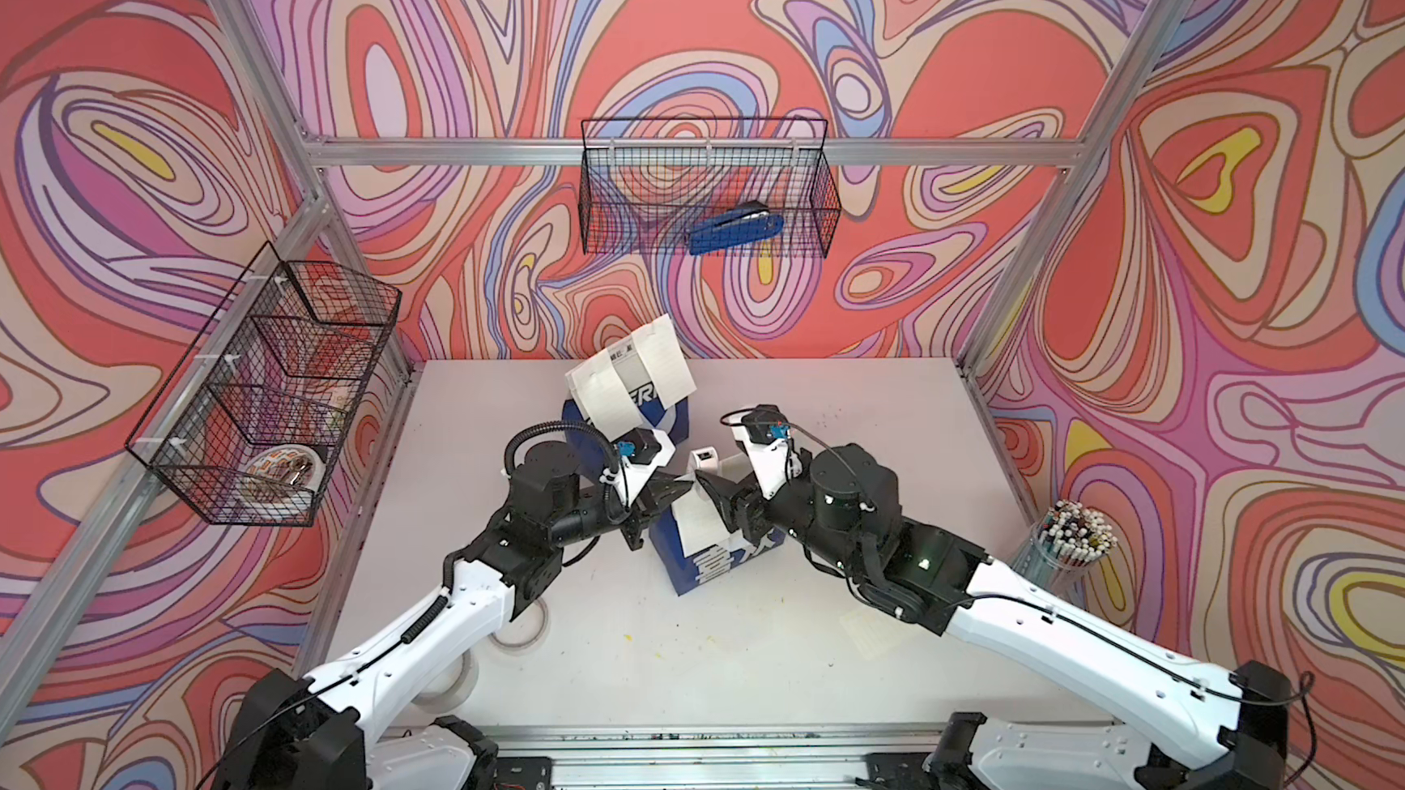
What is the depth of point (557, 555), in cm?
61.3
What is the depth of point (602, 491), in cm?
65.5
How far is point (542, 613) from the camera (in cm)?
88.1
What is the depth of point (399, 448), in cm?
110.6
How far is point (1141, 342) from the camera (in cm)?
82.3
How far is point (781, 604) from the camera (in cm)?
90.7
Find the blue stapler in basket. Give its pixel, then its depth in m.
(738, 231), 0.924 m
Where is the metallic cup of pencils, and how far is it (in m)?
(1074, 534), 0.774 m
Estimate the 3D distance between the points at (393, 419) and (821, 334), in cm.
88.5
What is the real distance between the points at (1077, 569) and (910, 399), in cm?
47.8
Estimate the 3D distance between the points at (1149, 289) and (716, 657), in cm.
78.4
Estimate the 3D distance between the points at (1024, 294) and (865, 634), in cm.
69.4
